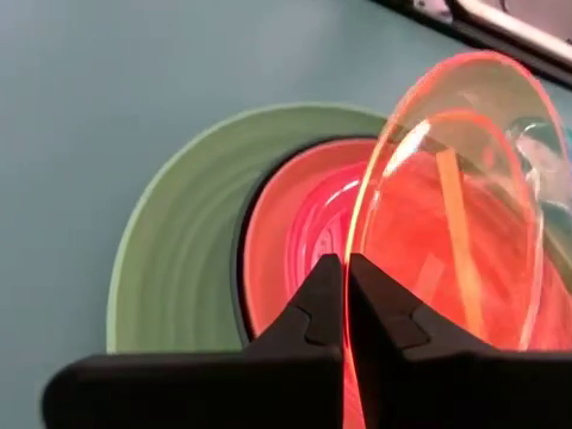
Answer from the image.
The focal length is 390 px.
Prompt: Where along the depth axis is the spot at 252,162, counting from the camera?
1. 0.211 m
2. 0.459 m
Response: 1.

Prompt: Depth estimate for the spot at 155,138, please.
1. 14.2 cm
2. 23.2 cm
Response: 2.

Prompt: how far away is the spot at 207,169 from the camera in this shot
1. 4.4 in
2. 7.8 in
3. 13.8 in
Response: 2.

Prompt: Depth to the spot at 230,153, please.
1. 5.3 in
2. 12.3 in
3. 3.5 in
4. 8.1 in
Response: 4.

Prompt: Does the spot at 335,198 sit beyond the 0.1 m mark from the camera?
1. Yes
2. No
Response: 1.

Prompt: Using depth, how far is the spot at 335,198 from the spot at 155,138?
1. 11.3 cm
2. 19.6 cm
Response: 1.

